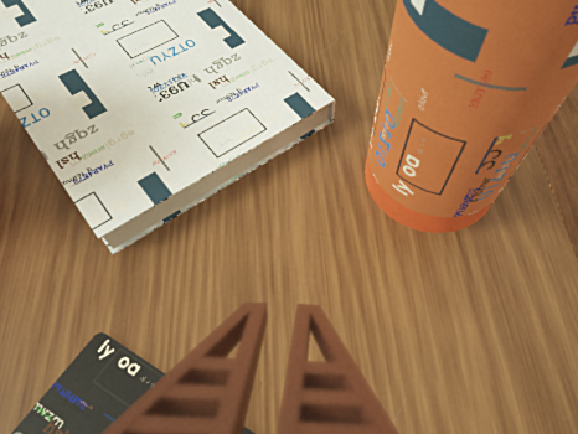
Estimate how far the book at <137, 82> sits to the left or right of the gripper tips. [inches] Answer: 3.7 inches left
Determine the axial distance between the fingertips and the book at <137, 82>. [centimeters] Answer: 17.1 centimeters
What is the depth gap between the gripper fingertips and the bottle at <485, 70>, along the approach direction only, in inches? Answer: 2.9 inches
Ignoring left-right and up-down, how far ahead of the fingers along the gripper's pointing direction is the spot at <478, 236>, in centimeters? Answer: 12.6 centimeters
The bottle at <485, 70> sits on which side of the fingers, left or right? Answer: Right
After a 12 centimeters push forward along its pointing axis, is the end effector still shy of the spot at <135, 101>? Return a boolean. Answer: True
